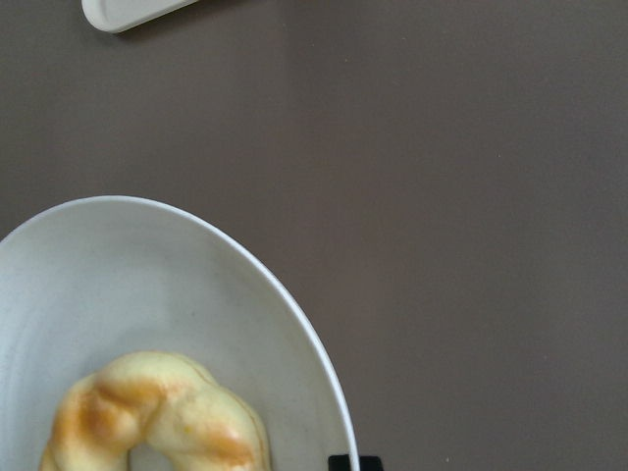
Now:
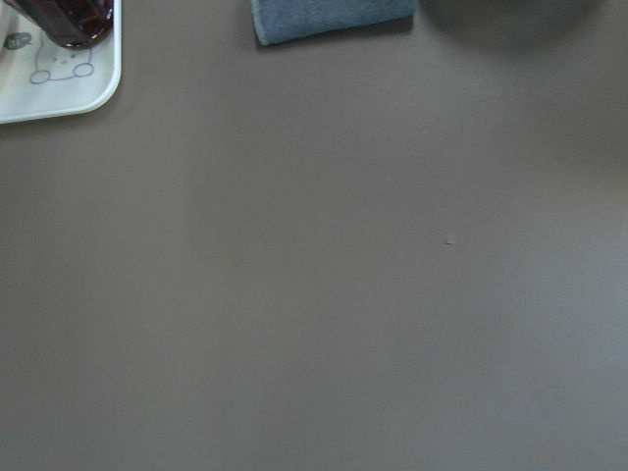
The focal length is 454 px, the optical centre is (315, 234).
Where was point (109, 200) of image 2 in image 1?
[442, 25]
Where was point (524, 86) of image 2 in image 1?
out of view
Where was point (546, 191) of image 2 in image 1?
out of view
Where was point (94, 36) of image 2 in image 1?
out of view
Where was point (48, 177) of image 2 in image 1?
[357, 14]
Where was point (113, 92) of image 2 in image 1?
out of view
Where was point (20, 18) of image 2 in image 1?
out of view
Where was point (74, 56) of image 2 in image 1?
out of view
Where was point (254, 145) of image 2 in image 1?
out of view
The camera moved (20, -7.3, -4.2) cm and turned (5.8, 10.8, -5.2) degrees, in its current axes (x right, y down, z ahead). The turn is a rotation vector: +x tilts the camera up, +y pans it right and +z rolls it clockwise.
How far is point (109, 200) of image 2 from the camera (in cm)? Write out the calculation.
Same point in image 1: (442, 25)
Lens distortion: small
With the camera's turn undone = (442, 25) rotated by (-5.8, -10.8, 5.2) degrees = (365, 92)
Shift in x = 365 − 109 = 256 px
Pixels from centre = 365 − 315 = 50 px
Depth = (focal length × move right − pixels from centre × move ahead) ÷ shift = (454 × 20 − 50 × (-4.2)) ÷ 256 = (9080 − (-210)) ÷ 256 = 9290 ÷ 256 = 36.3 cm
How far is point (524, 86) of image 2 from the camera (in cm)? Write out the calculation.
Same point in image 1: out of view, so can't triangulate
Estimated depth ≈ 32.3 cm
